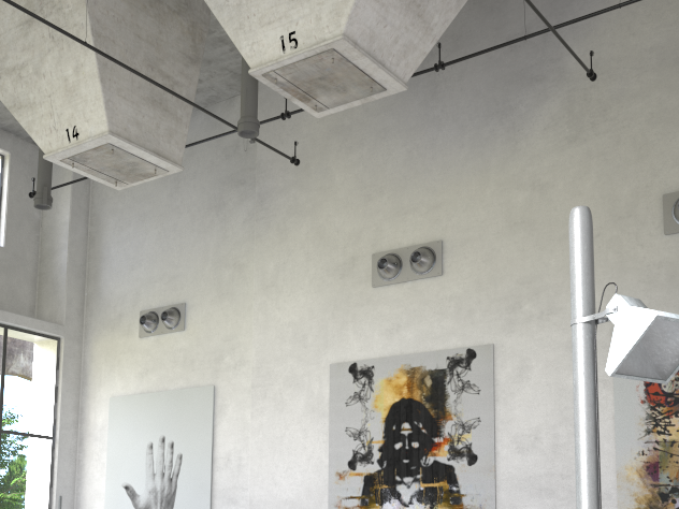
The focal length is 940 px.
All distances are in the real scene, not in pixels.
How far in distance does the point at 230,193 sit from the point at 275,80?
5732 mm

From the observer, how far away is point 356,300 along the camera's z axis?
42.0ft

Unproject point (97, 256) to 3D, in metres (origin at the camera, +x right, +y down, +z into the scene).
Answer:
(-4.30, 0.01, 16.69)

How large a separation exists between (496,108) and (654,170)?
221 centimetres

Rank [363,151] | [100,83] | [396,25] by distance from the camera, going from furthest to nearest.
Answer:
[363,151]
[100,83]
[396,25]

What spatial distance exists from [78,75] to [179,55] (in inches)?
58.6

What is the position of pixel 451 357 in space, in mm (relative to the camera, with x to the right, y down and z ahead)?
(1383, 1268, 11749)

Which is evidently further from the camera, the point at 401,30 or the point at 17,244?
the point at 17,244

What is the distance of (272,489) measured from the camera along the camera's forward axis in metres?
12.7

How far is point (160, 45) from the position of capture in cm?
1150

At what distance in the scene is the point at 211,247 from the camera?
1517 cm

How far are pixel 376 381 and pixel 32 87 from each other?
18.1 feet

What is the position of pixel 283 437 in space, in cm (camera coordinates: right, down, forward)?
(-77, 252, 1286)

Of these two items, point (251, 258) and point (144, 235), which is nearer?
point (251, 258)

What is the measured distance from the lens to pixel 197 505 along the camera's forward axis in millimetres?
13933

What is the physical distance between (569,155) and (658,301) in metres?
2.11

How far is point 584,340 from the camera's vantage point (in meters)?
2.23

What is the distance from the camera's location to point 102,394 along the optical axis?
1576 centimetres

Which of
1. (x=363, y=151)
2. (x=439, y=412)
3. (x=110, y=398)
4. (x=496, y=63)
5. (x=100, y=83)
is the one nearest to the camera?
(x=100, y=83)

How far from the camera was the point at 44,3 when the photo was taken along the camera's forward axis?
10.9 m

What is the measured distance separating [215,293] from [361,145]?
11.1ft

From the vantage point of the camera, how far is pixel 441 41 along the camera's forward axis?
1314cm

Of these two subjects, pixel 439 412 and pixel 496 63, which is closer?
pixel 439 412
